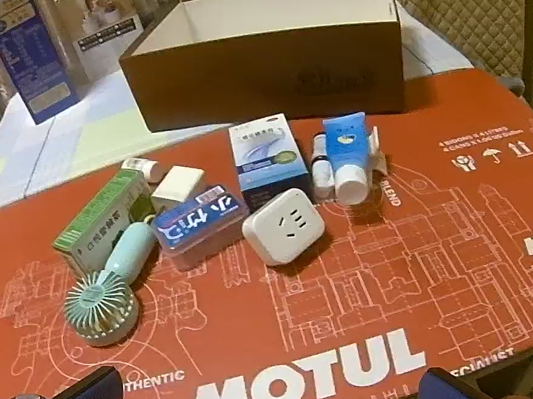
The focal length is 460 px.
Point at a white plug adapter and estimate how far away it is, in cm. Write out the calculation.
Location: (284, 225)
Opposite edges: (255, 251), (313, 205)
Apparent span = √((313 - 255)² + (251 - 205)²) = 74 px
Real span ≈ 6.4 cm
Distance from the camera = focal length · real span / apparent span = 460 · 6.4 / 74 = 39.8 cm
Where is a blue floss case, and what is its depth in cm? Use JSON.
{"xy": [199, 219], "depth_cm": 41.4}
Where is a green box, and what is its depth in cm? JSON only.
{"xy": [98, 225], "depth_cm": 41.4}
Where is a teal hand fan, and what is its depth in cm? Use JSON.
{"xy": [105, 301], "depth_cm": 36.7}
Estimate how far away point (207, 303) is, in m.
0.389
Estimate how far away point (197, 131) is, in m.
0.576
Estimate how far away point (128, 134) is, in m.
0.613
